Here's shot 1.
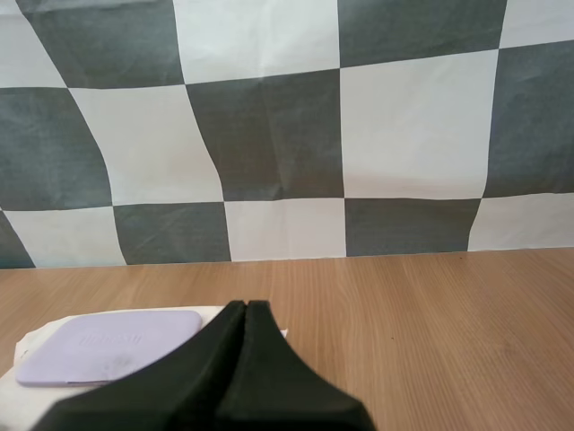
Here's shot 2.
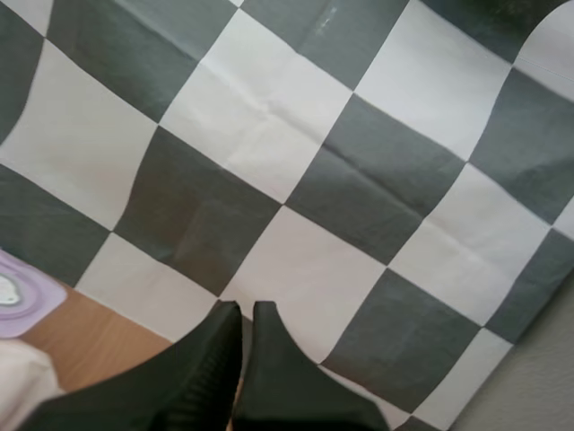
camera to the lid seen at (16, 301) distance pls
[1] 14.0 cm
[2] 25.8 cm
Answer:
[2]
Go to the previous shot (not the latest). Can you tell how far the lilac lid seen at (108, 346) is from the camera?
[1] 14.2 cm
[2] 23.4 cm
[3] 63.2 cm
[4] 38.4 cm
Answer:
[2]
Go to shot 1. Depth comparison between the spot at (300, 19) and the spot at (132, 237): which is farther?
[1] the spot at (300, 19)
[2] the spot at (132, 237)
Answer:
[2]
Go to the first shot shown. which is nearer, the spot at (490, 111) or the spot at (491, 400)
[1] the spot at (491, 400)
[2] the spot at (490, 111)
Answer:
[1]
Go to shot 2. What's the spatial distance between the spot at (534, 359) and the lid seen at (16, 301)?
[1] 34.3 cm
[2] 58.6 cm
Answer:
[2]
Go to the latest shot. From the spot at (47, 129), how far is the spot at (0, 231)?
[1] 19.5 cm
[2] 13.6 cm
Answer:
[2]
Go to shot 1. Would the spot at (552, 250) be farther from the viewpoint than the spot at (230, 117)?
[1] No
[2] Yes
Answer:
[2]
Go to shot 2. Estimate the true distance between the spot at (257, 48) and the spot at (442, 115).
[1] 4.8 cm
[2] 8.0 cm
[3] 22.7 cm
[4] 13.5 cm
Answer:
[3]
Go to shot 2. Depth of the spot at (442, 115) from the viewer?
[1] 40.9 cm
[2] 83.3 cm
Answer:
[1]
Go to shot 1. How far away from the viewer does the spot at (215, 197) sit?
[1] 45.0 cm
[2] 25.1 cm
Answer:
[1]
